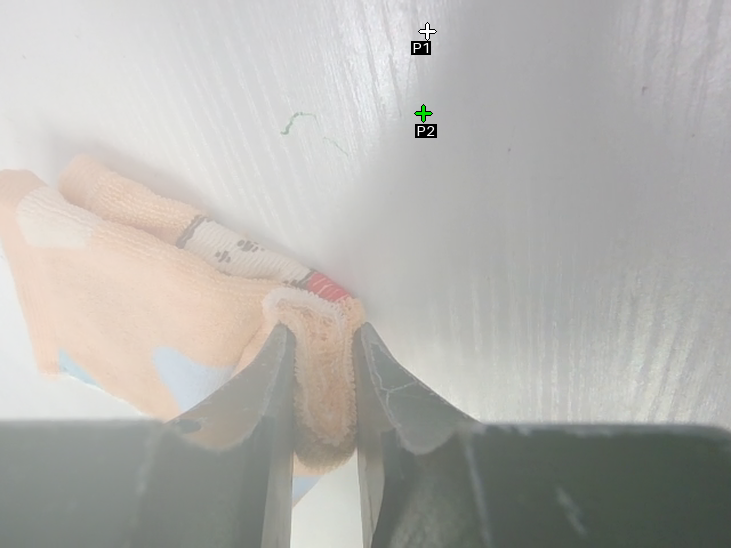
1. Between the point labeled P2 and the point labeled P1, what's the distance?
roughly 17 mm
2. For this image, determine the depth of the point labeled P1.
roughly 98 mm
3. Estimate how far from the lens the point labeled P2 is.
roughly 109 mm
